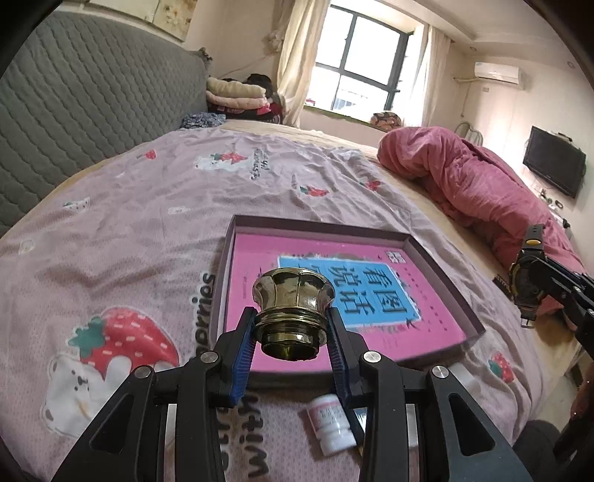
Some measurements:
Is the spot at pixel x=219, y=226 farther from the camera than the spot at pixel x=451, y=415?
yes
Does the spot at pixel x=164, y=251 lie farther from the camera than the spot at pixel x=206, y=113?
no
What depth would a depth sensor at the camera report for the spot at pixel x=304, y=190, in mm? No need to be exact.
518 mm
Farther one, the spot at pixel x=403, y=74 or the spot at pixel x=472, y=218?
the spot at pixel x=403, y=74
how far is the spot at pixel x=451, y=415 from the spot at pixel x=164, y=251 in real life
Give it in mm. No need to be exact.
299 mm
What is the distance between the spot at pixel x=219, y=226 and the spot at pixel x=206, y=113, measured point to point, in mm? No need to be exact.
1399 mm
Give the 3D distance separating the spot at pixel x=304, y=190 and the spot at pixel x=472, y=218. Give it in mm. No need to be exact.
612 mm
